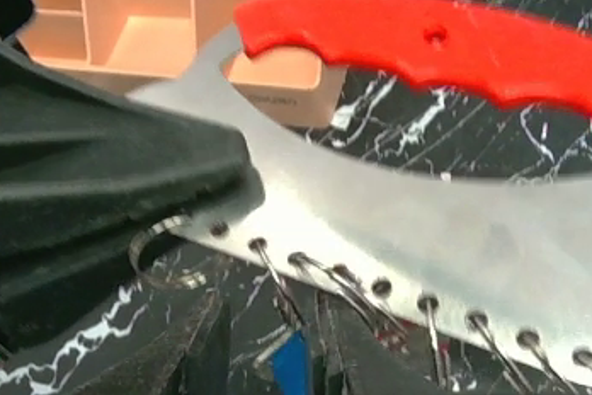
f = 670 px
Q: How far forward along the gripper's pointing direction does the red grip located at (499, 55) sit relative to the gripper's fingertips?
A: 5.1 cm or so.
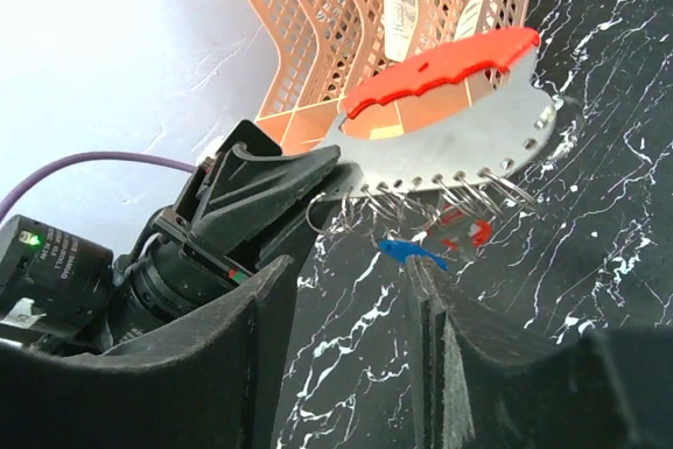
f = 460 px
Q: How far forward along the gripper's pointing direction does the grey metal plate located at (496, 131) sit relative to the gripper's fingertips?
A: 4.3 cm or so.
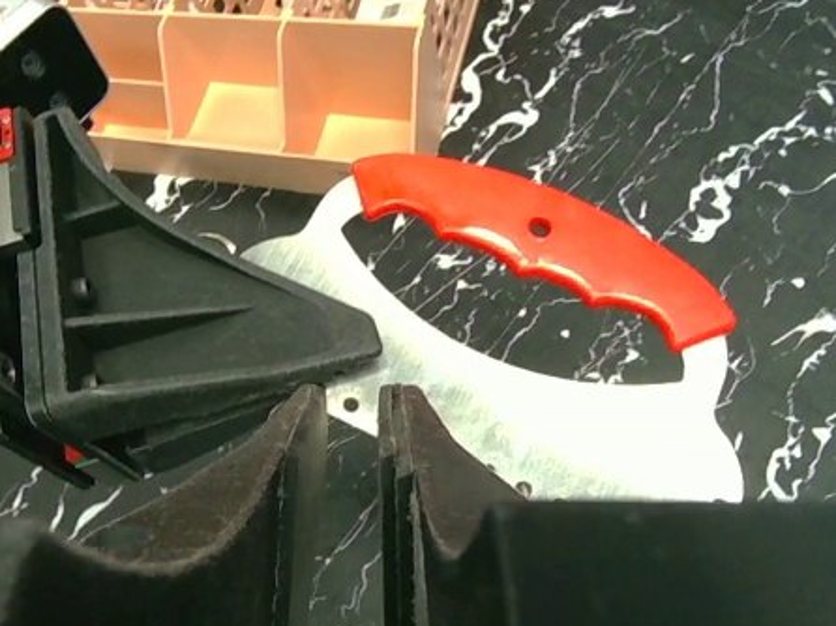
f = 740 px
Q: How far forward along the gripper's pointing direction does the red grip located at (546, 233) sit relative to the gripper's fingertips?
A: 5.2 cm or so.
